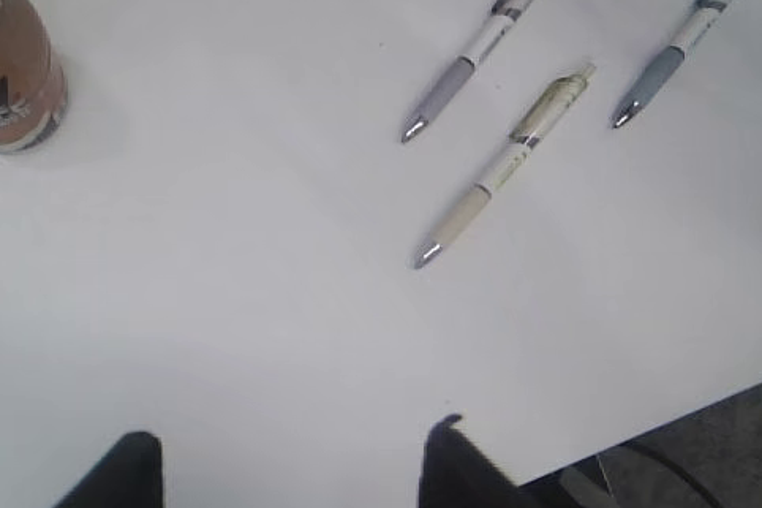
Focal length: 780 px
[request] Would a 20 centimeters advance of the TCP along its approach vector fall short of the pen at pixel [565, 92]?
[reply] Yes.
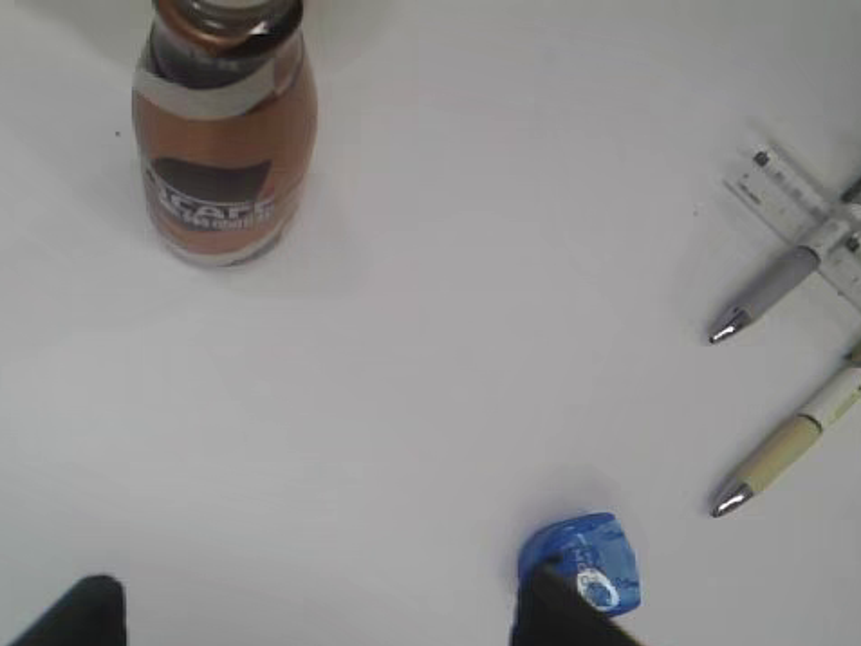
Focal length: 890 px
[request] Would a 8.4 centimeters advance of the TCP along its approach vector fall short of the blue translucent pencil sharpener at pixel [585, 551]?
[reply] Yes.
